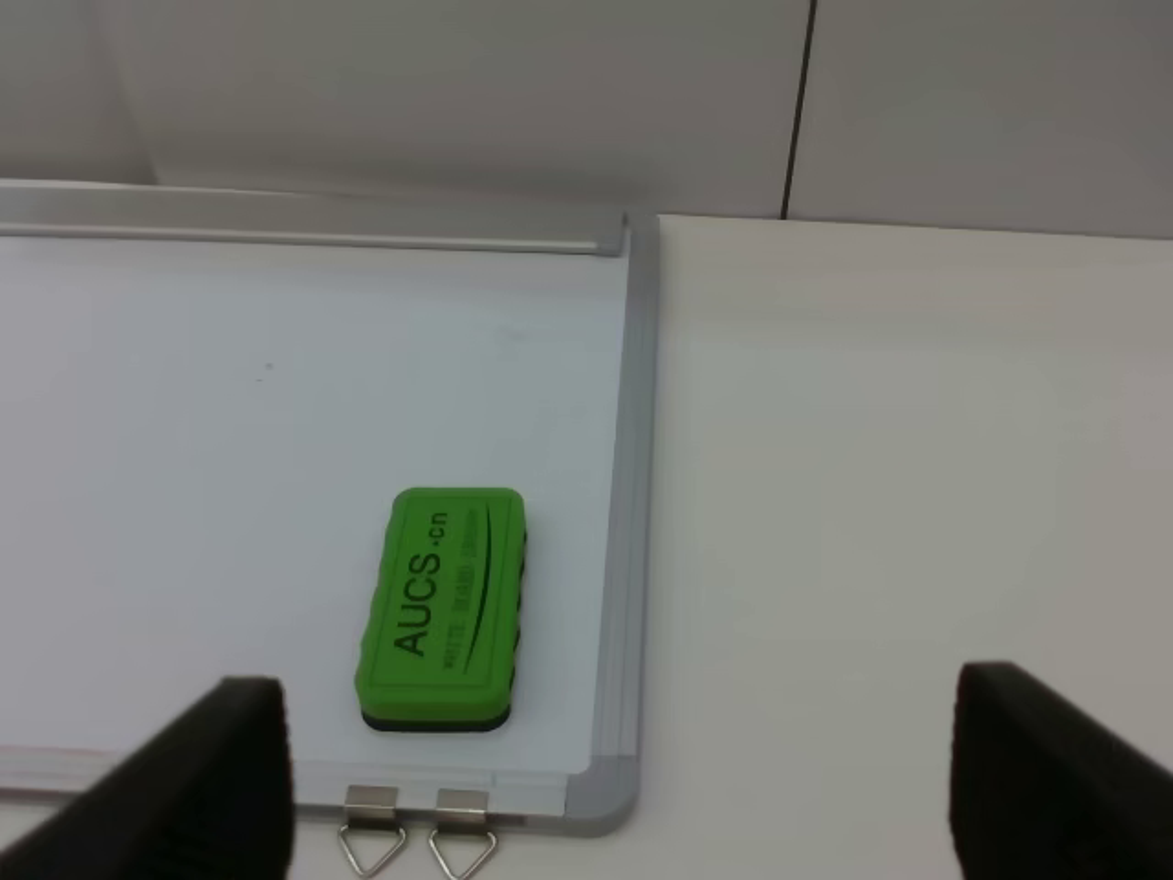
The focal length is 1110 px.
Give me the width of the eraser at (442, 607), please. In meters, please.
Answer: 0.059m
